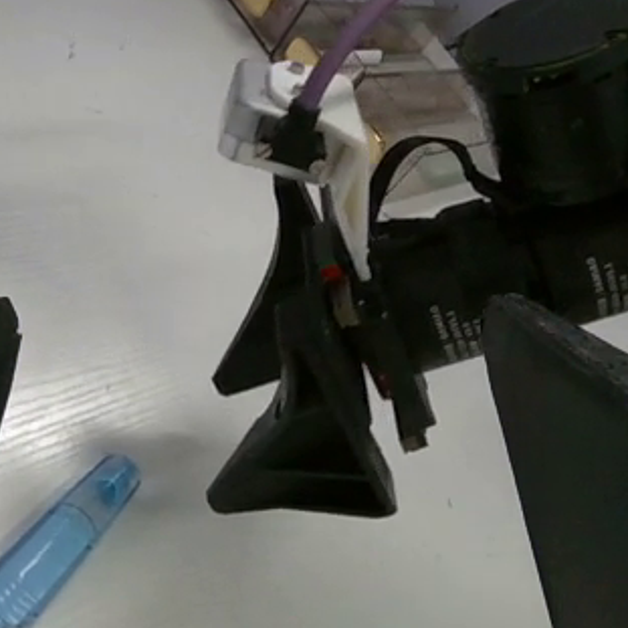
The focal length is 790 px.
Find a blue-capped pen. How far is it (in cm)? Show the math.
Location: (19, 586)
Opposite edges: (4, 554), (54, 596)
Apparent size = √((54 − 4)² + (596 − 554)²) = 65 px
True size ≈ 2.5 cm
Distance = focal length × true size ÷ apparent size = 790 × 2.5 ÷ 65 = 30.4 cm
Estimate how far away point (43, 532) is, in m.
0.320
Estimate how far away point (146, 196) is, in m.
0.483
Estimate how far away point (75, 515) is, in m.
0.330
